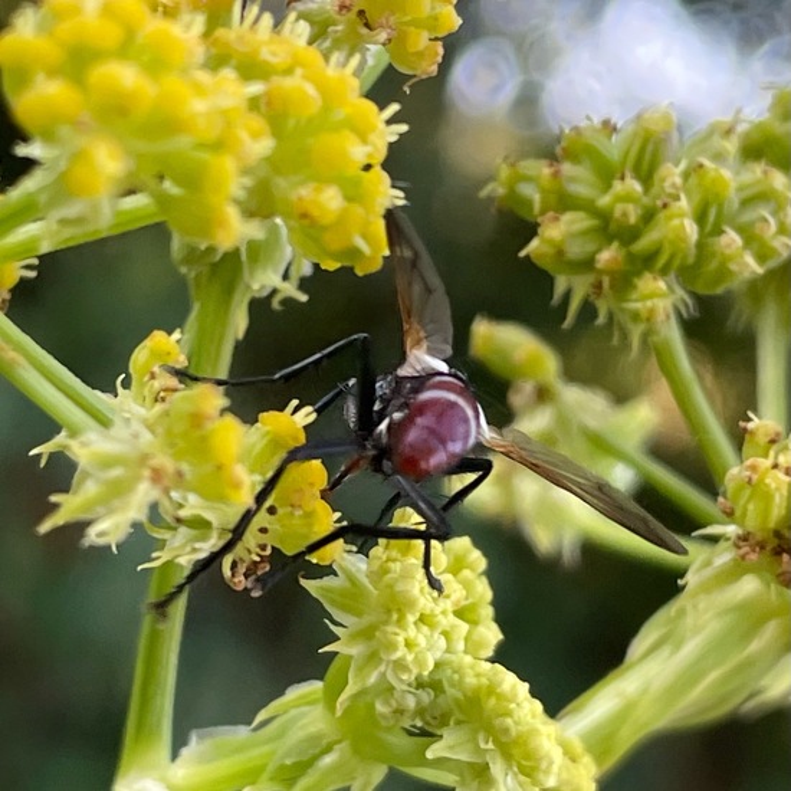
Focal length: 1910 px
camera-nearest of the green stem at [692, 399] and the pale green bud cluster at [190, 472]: The pale green bud cluster.
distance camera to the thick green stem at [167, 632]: 61 millimetres.
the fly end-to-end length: 19 millimetres.
